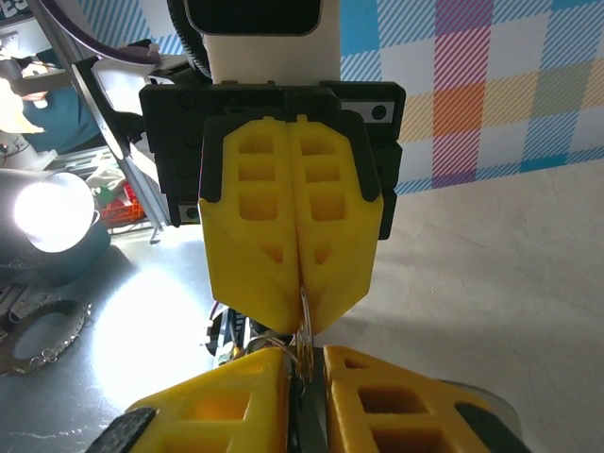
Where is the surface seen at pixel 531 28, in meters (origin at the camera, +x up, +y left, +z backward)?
(0.312, -0.367, -0.576)

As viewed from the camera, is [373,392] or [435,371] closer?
[373,392]

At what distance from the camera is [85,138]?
1129 millimetres

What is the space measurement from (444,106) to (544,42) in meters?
0.171

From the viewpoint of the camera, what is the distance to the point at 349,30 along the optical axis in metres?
0.569

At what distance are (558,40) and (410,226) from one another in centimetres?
37.7

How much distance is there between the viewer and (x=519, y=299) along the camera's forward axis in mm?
470

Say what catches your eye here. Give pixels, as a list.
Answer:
- thin silver metal keyring [306,321]

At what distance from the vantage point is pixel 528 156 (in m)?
0.716

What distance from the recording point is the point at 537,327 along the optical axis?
17.14 inches

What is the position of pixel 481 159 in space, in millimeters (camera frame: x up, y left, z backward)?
(132, -359, -718)

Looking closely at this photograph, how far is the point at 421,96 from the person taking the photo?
0.637 meters

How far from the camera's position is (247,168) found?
10.5cm

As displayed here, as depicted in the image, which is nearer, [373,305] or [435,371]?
[435,371]

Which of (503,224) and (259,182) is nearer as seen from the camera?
(259,182)

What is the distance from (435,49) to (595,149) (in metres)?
0.400

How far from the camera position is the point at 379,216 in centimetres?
9.7

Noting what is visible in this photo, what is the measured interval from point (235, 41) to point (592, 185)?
0.697 m
